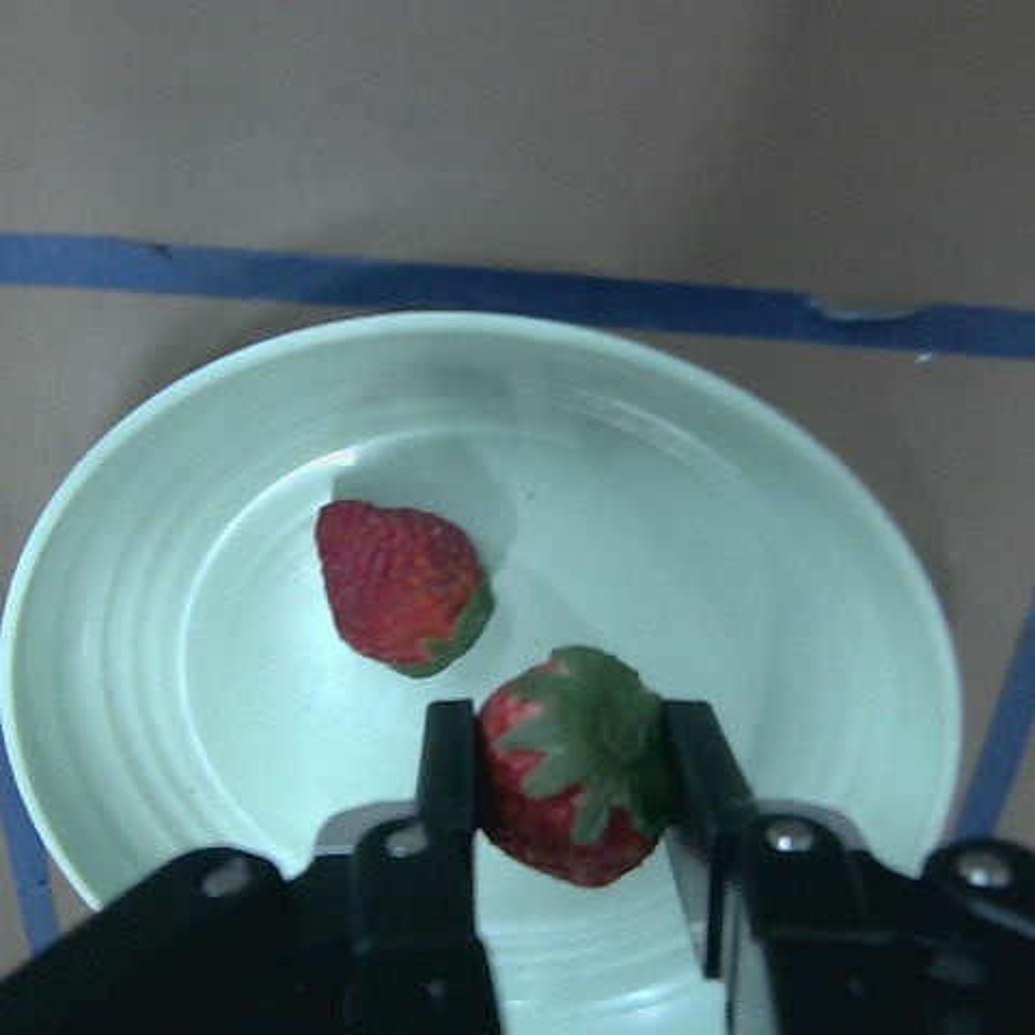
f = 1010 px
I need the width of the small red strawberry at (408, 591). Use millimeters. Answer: 30 millimeters
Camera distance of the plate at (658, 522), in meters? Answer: 0.204 meters
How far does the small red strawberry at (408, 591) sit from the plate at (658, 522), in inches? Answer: 2.1 inches
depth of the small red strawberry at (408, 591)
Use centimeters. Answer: 19.3 centimeters
